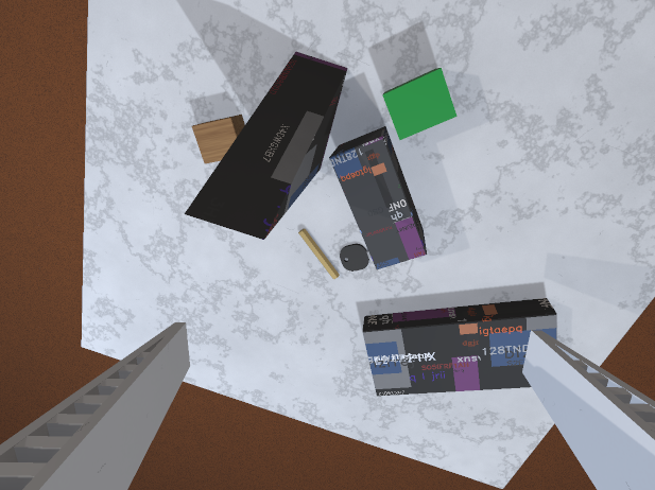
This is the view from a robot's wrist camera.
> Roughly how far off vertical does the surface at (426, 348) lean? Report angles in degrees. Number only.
90
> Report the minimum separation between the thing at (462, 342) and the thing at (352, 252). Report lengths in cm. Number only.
5.0
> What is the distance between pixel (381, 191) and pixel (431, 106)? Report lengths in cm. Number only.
6.4
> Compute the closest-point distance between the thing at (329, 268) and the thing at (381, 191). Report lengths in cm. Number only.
4.7
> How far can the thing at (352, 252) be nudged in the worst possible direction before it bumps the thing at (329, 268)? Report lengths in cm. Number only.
0.8
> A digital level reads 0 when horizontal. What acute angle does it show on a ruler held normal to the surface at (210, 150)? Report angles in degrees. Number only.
90
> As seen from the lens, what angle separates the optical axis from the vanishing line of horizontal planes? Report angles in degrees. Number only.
64
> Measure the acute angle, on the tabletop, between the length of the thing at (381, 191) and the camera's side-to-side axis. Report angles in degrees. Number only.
66
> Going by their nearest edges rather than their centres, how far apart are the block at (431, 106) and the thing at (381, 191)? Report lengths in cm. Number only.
0.8
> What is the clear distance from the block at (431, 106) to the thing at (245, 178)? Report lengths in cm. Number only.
3.1
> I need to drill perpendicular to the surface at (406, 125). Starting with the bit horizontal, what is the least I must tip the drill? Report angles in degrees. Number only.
90
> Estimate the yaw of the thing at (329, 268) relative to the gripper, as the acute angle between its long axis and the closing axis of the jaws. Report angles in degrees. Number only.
53
